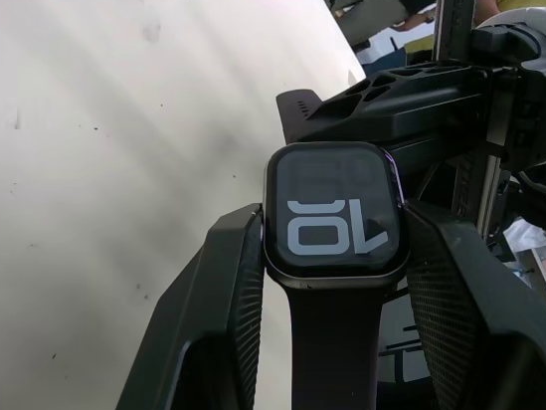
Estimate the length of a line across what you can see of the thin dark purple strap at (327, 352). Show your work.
Real span ≈ 2.0 cm
Edges: (292, 352), (376, 352)
Span in pixels = 376 − 292 = 84 px
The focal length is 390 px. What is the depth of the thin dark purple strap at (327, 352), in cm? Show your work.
Depth = focal length × real span ÷ span in pixels = 390 × 2.0 ÷ 84 = 9.3 cm
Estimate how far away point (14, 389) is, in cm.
10.2
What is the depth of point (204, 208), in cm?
18.9
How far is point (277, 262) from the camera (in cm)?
8.6
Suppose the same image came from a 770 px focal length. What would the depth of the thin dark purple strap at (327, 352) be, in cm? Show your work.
Depth = focal length × real span ÷ span in pixels = 770 × 2.0 ÷ 84 = 18.3 cm
